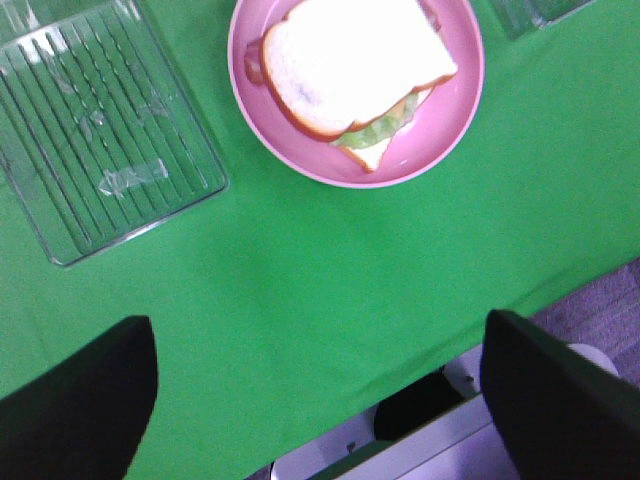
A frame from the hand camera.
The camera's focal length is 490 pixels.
Input: Going by depth from the camera, is pixel <607, 187> the nearer one relative to pixel <373, 445>?
a: Yes b: No
Output: a
Input: Going by depth from the camera, is pixel <373, 92> the nearer one relative to pixel <536, 239>?
a: No b: Yes
Output: b
Input: How much distance separates the camera from pixel <35, 18>?
a: 22.5 centimeters b: 39.8 centimeters
Output: b
Input: Can you measure pixel <373, 445> to pixel <607, 187>?
a: 122.2 centimeters b: 214.7 centimeters c: 39.6 centimeters d: 69.6 centimeters
Output: c
Input: How far does the camera sit from pixel <113, 187>?
a: 8.7 centimeters b: 39.9 centimeters c: 85.5 centimeters d: 18.6 centimeters
Output: b
Input: Estimate how far from the lens pixel <197, 398> is.
a: 39.9 centimeters b: 17.2 centimeters c: 60.6 centimeters d: 26.2 centimeters
Output: a
Input: Estimate how far pixel <113, 187> lies from pixel <197, 398> in the physical scene.
a: 18.2 centimeters b: 6.7 centimeters c: 11.1 centimeters
Output: a
